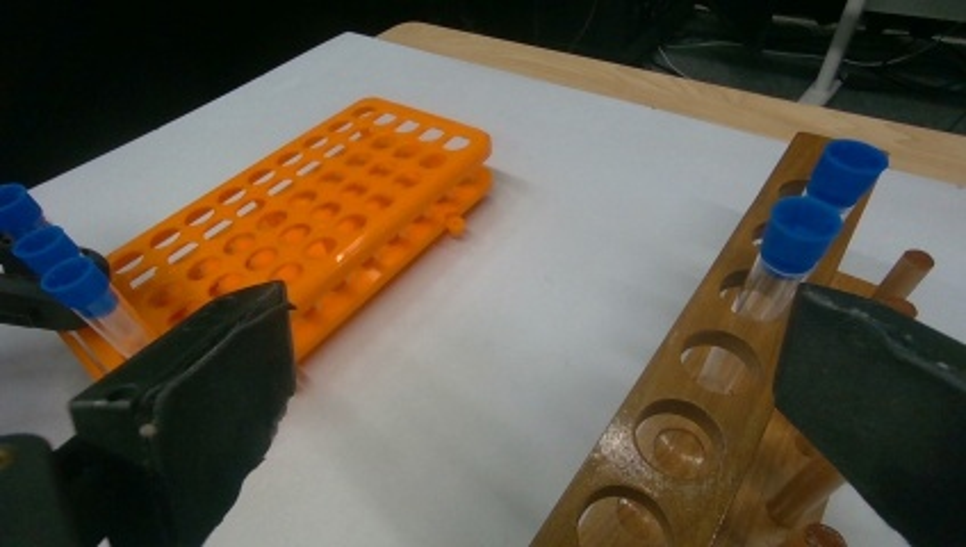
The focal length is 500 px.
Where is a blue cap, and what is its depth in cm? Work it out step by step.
Position in the image: (803, 226)
Endpoints: (779, 273), (815, 201)
Size in pixels = sqrt((815 - 779)**2 + (273 - 201)**2) = 80 px
Real size ~ 2.1 cm
Depth = focal length * real size / size in pixels = 500 * 2.1 / 80 = 13.1 cm
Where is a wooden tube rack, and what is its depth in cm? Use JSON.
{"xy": [696, 452], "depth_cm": 13.2}
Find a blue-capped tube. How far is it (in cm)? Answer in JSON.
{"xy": [76, 281], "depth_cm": 16.8}
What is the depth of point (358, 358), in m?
0.27
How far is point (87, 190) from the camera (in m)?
0.42
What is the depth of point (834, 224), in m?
0.13
